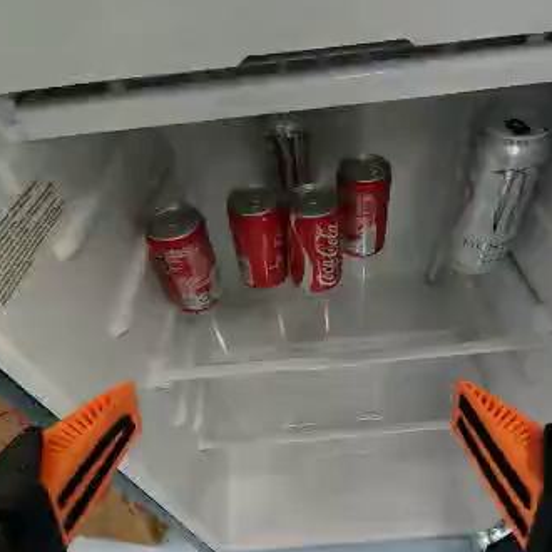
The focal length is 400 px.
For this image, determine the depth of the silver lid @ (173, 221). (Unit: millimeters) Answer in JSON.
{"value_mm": 377}
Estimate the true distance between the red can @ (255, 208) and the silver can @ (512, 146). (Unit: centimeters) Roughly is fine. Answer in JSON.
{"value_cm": 23}
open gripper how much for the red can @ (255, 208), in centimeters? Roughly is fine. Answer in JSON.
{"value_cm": 5}
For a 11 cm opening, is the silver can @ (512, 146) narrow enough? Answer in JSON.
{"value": true}
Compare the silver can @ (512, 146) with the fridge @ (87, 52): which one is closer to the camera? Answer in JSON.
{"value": "fridge"}
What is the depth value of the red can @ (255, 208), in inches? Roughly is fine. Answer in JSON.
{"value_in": 15}
